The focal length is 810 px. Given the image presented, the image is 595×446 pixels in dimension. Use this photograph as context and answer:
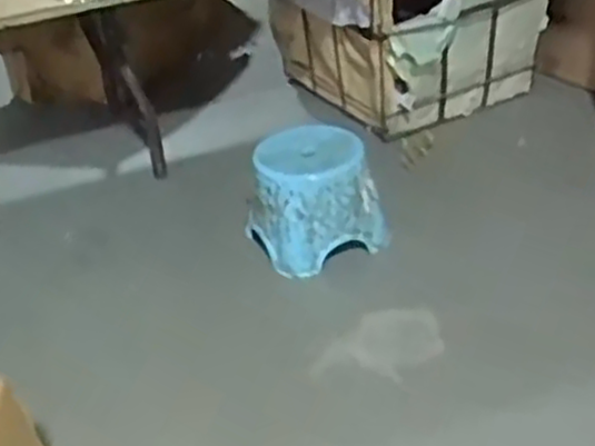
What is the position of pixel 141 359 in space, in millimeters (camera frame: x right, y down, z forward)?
(-396, 348, 2060)

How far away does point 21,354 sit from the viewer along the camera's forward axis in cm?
200.0

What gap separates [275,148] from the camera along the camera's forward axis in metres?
1.833

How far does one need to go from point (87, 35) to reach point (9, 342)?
103.1 centimetres

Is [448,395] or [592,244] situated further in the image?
[592,244]

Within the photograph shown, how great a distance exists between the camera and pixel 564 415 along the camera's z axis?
1477 mm

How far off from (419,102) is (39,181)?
1096mm

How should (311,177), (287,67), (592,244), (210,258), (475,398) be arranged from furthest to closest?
1. (287,67)
2. (210,258)
3. (592,244)
4. (311,177)
5. (475,398)

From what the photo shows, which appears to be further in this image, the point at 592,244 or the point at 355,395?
the point at 592,244

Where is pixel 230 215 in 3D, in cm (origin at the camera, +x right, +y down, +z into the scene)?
(-18.7, -2.2, 227.6)

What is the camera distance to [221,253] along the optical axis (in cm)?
222.0

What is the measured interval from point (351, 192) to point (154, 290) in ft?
2.226

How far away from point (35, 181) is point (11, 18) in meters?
0.645

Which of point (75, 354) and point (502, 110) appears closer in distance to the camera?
point (75, 354)

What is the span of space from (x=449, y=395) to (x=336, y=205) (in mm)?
479

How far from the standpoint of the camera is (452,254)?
2.081 m

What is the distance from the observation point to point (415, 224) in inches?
82.46

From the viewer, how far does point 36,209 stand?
7.282ft

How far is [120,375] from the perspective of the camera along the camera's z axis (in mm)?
2035

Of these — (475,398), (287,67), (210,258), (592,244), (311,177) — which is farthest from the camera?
(287,67)

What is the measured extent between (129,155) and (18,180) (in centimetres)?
32.5

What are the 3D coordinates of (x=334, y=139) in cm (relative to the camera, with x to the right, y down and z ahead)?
(8.0, -18.2, 178.5)

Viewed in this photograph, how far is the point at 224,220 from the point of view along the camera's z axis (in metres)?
2.269
